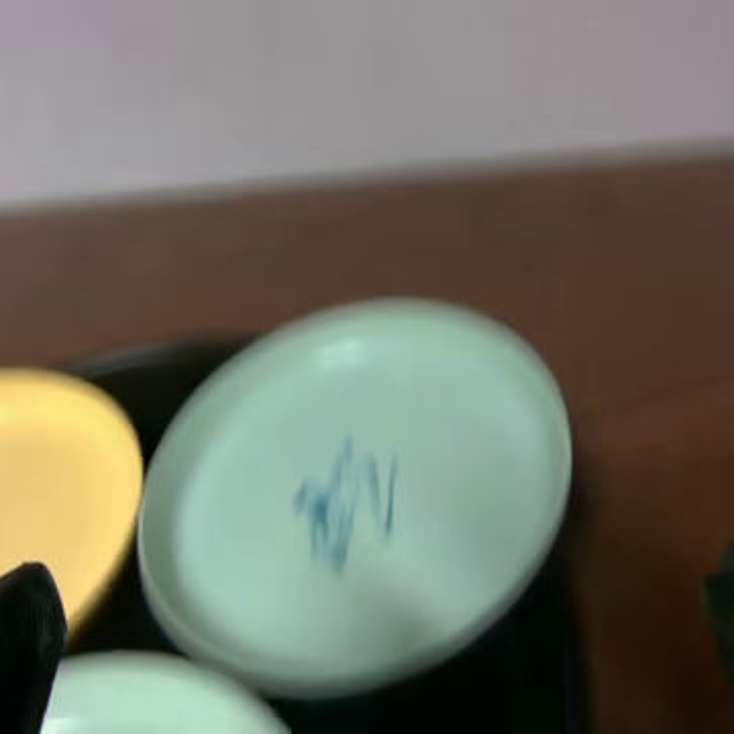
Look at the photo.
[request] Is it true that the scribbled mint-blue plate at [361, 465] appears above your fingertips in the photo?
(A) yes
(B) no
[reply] (A)
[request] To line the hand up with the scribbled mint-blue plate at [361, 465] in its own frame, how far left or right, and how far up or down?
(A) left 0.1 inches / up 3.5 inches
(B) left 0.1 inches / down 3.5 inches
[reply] (B)
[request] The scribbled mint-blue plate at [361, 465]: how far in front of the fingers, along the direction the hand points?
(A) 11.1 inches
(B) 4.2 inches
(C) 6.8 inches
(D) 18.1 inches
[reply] (C)
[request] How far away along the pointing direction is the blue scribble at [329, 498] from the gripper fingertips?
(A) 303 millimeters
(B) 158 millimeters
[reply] (B)
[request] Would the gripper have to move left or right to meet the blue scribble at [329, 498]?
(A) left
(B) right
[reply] (A)
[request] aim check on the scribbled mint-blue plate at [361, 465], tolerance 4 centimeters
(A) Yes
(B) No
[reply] (B)
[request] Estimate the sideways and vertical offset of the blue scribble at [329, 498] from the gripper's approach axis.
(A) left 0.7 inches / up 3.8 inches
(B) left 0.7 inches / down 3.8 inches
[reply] (B)
